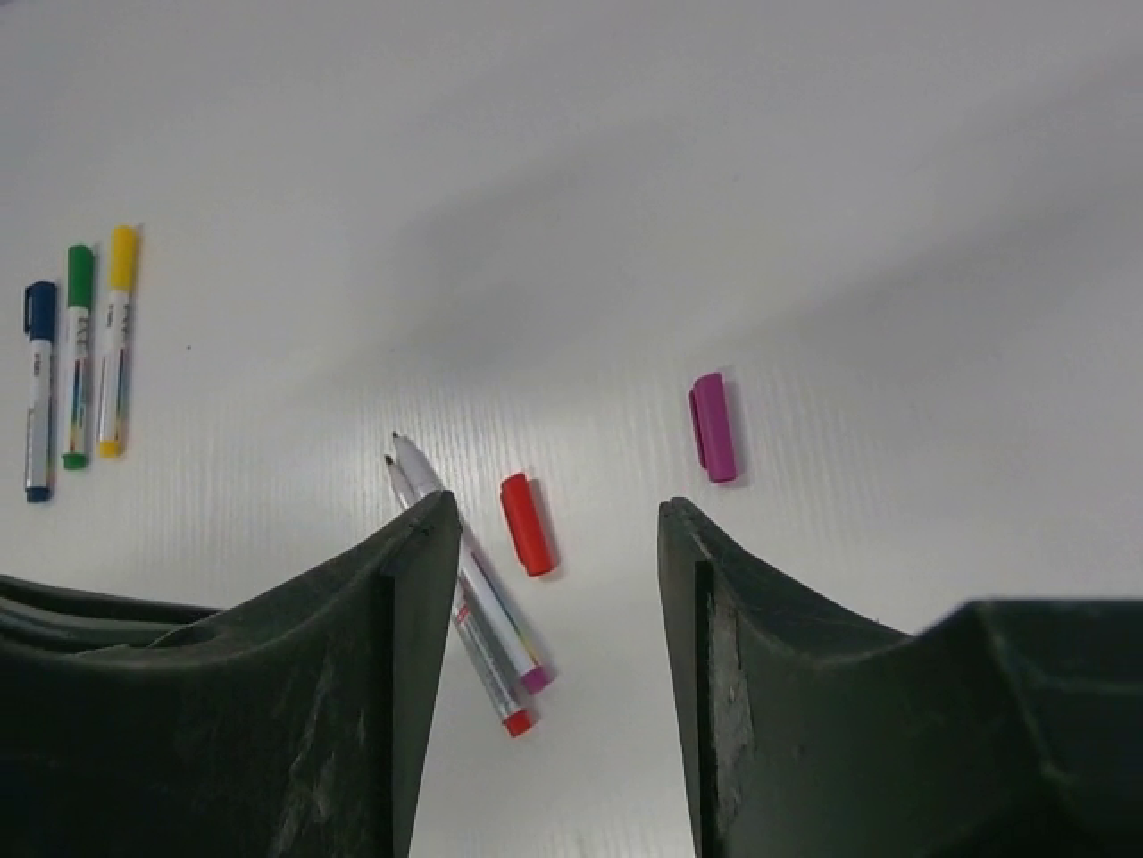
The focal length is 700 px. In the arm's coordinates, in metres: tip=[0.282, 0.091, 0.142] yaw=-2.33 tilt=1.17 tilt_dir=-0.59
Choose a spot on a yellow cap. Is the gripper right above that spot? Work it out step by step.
Yellow cap: pixel (125, 240)
Going straight down, the gripper lands at: (699, 550)
Offset right in the image ≈ -0.335 m
Offset up in the image ≈ 0.187 m
Image right, in the arm's axes = (cos(yaw), sin(yaw)) = (cos(-2.33), sin(-2.33)) = (-0.688, -0.725)
Image up, in the arm's axes = (-sin(yaw), cos(yaw)) = (0.725, -0.688)
Move = offset right · image right + offset up · image up = -0.335 · (-0.688, -0.725) + 0.187 · (0.725, -0.688) = (0.366, 0.114) m
Target = tip + move = (0.282, 0.091) + (0.366, 0.114) = (0.648, 0.205) m
Length of the move = √(0.366² + 0.114²) = 0.383 m
Lined up (within 0.02 m)? 0.383 ≥ 0.02, so no
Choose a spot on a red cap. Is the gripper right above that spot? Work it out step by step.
Red cap: pixel (533, 553)
Going straight down, the gripper lands at: (699, 550)
Offset right in the image ≈ -0.066 m
Offset up in the image ≈ 0.000 m
Image right, in the arm's axes = (cos(yaw), sin(yaw)) = (cos(-2.33), sin(-2.33)) = (-0.688, -0.725)
Image up, in the arm's axes = (-sin(yaw), cos(yaw)) = (0.725, -0.688)
Move = offset right · image right + offset up · image up = -0.066 · (-0.688, -0.725) + 0.000 · (0.725, -0.688) = (0.045, 0.048) m
Target = tip + move = (0.282, 0.091) + (0.045, 0.048) = (0.327, 0.139) m
Length of the move = √(0.045² + 0.048²) = 0.066 m
Lined up (within 0.02 m)? 0.066 ≥ 0.02, so no
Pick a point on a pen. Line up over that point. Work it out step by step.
Pen: pixel (41, 294)
Going straight down, the gripper lands at: (699, 550)
Offset right in the image ≈ -0.396 m
Offset up in the image ≈ 0.160 m
Image right, in the arm's axes = (cos(yaw), sin(yaw)) = (cos(-2.33), sin(-2.33)) = (-0.688, -0.725)
Image up, in the arm's axes = (-sin(yaw), cos(yaw)) = (0.725, -0.688)
Move = offset right · image right + offset up · image up = -0.396 · (-0.688, -0.725) + 0.160 · (0.725, -0.688) = (0.388, 0.177) m
Target = tip + move = (0.282, 0.091) + (0.388, 0.177) = (0.670, 0.268) m
Length of the move = √(0.388² + 0.177²) = 0.426 m
Lined up before moving (within 0.02 m)? 0.426 ≥ 0.02, so no
